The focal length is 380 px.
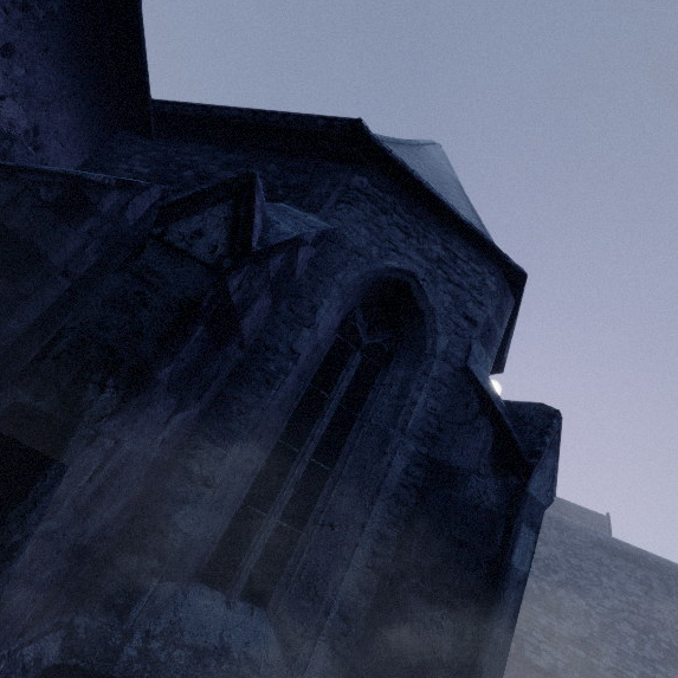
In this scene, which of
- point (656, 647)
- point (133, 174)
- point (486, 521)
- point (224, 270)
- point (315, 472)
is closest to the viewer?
point (224, 270)

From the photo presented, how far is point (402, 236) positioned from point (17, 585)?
420 centimetres

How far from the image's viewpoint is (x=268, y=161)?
5.00 meters

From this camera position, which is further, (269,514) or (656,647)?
(656,647)

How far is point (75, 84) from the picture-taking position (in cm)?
491

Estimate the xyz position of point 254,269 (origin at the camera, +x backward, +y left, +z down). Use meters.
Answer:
(-2.68, 0.58, -0.49)

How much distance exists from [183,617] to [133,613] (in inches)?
16.7

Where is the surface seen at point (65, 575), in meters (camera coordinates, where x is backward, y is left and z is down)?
(-2.30, 1.62, 1.41)

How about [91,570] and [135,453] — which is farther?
[91,570]

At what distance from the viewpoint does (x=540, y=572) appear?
50.2 ft

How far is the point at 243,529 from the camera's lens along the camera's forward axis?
3520mm

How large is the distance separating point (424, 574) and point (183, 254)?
317cm

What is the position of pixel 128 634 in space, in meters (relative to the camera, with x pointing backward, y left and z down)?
(-2.69, 1.47, 2.07)

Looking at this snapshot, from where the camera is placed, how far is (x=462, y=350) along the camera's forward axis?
436 cm

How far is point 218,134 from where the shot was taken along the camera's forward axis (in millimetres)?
5382

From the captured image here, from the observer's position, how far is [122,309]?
2.11 m

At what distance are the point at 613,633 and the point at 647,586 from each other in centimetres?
397

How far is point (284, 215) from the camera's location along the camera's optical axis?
11.2ft

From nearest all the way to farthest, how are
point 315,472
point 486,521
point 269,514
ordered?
point 486,521
point 269,514
point 315,472

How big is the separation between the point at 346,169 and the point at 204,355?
122 inches

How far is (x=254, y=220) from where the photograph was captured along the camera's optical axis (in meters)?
2.45

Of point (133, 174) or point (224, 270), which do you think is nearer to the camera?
point (224, 270)

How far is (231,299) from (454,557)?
2.78m
